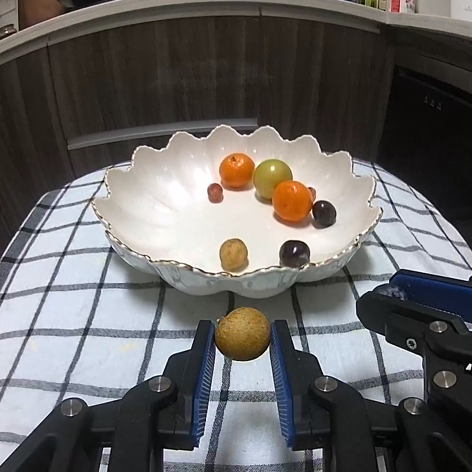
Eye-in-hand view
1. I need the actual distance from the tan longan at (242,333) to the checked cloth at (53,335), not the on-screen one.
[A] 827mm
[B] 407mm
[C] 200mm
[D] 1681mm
C
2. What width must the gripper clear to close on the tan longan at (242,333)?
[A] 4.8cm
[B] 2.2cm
B
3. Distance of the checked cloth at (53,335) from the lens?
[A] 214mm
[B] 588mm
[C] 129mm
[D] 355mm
A
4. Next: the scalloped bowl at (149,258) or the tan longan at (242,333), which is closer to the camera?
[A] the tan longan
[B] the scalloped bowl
A
